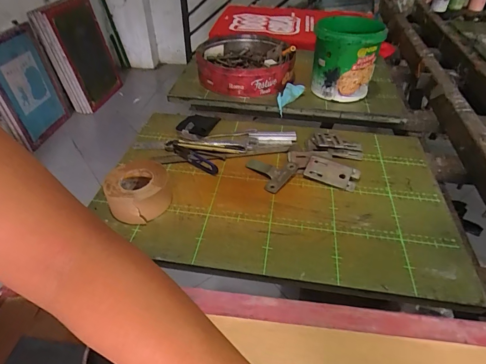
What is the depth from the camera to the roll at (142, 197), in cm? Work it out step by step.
Opposite edges: (103, 191), (171, 191)
Actual span parallel to the image plane ≈ 11.1 cm
Apparent span = 171 - 103 = 68 px
Focal length ≈ 330 px
Depth = focal length · actual span / apparent span = 330 · 11.1 / 68 = 53.9 cm
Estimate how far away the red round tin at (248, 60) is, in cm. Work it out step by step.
Opposite edges: (196, 63), (295, 63)
Actual span parallel to the image plane ≈ 28.0 cm
Apparent span = 295 - 196 = 99 px
Depth = focal length · actual span / apparent span = 330 · 28.0 / 99 = 93.3 cm
